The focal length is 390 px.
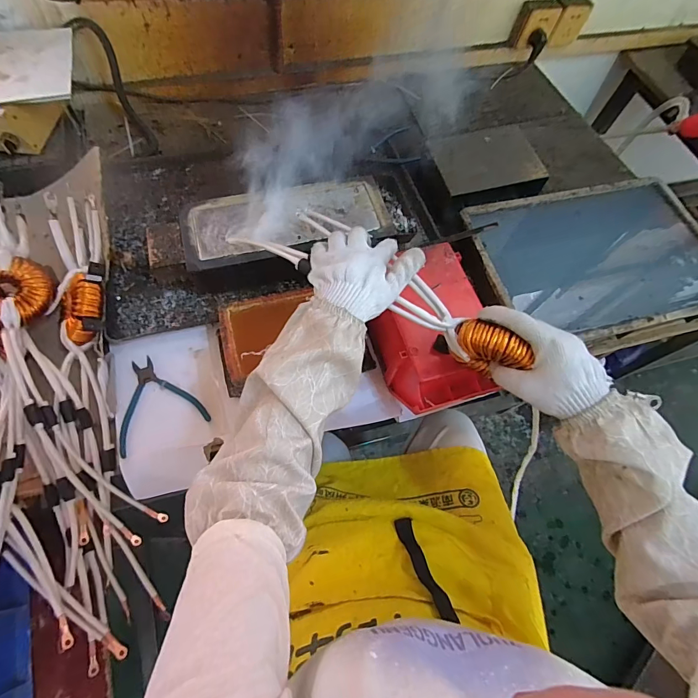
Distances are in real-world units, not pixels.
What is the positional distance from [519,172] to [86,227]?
789mm

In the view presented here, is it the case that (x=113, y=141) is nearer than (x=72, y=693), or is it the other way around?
(x=72, y=693)

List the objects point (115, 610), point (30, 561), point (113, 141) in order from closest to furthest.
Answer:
point (30, 561)
point (115, 610)
point (113, 141)

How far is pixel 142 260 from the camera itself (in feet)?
2.04

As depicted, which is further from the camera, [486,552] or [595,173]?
[595,173]

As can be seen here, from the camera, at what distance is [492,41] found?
3.228ft

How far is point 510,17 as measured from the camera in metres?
0.96

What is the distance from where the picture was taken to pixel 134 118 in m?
0.81

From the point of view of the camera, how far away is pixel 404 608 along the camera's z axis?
17.38 inches

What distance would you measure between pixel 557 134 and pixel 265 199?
2.483ft

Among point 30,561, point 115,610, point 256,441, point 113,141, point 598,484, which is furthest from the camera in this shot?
point 113,141

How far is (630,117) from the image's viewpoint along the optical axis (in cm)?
121.3

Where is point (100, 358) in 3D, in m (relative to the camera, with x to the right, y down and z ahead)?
(-0.372, 0.013, 0.569)

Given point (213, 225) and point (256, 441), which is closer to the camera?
point (256, 441)

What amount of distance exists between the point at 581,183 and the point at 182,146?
0.86m

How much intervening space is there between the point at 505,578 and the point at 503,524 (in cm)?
8.6

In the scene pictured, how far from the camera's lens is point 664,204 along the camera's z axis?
30.79 inches

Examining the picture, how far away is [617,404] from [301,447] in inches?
11.80

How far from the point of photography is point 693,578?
340 mm

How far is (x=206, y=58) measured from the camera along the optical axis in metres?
0.84

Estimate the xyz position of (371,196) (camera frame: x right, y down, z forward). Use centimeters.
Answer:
(3.8, -26.6, 68.1)

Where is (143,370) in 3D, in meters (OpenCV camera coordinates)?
(-0.317, 0.033, 0.591)

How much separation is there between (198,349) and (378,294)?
13.67 inches
